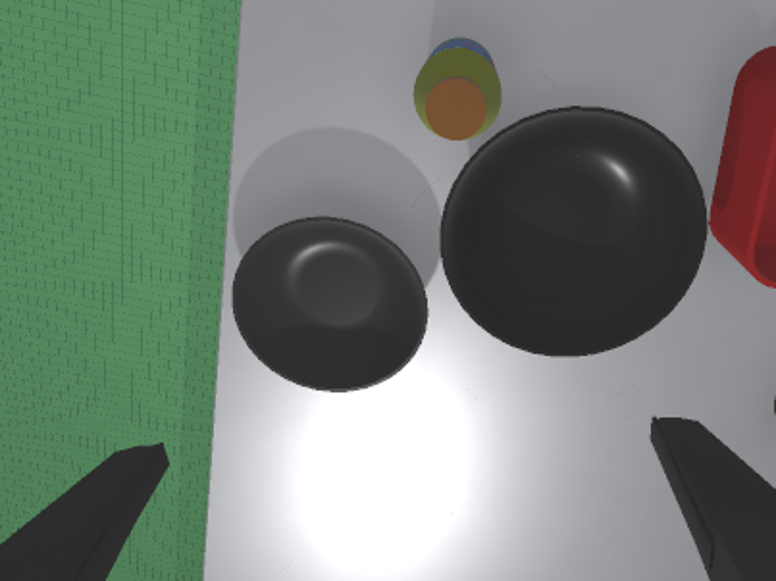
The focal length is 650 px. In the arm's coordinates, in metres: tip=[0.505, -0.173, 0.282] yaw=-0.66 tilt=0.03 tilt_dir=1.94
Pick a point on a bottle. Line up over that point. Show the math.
Bottle: pixel (457, 95)
Where the gripper would land: (452, 127)
Error right in the picture ≈ 0.003 m
Error up in the picture ≈ 0.015 m
Picture right, in the arm's axes = (cos(yaw), sin(yaw)) = (cos(-0.66), sin(-0.66)) = (0.790, -0.613)
Picture up, in the arm's axes = (-sin(yaw), cos(yaw)) = (0.613, 0.790)
Move = error right * picture right + error up * picture up = 0.003 * (0.790, -0.613) + 0.015 * (0.613, 0.790) = (0.012, 0.010) m
New position = tip + move = (0.505, -0.173) + (0.012, 0.010) = (0.517, -0.163) m
Length of the move = sqrt(0.012^2 + 0.010^2) = 0.016 m
Lined up already (within 0.02 m)? 0.016 < 0.02, so yes
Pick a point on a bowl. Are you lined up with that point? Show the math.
Bowl: pixel (572, 231)
Where the gripper would land: (452, 127)
Error right in the picture ≈ 0.083 m
Error up in the picture ≈ -0.112 m
Picture right, in the arm's axes = (cos(yaw), sin(yaw)) = (cos(-0.66), sin(-0.66)) = (0.790, -0.613)
Picture up, in the arm's axes = (-sin(yaw), cos(yaw)) = (0.613, 0.790)
Move = error right * picture right + error up * picture up = 0.083 * (0.790, -0.613) + (-0.112) * (0.613, 0.790) = (-0.003, -0.139) m
New position = tip + move = (0.505, -0.173) + (-0.003, -0.139) = (0.502, -0.312) m
Length of the move = sqrt((-0.003)^2 + (-0.139)^2) = 0.139 m
Lined up (within 0.02 m)? 0.139 >= 0.02, so no
